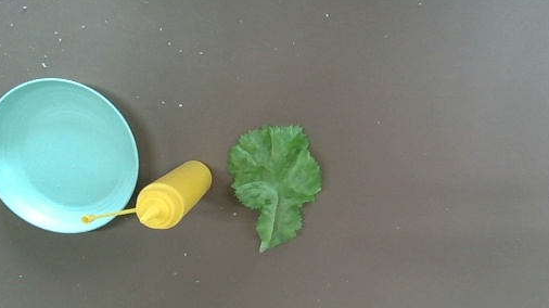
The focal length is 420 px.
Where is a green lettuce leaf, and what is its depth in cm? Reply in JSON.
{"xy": [272, 166], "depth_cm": 54.1}
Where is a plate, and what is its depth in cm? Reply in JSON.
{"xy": [60, 155], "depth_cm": 54.7}
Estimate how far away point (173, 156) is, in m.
0.551
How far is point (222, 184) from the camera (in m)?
0.558
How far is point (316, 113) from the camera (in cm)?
53.8
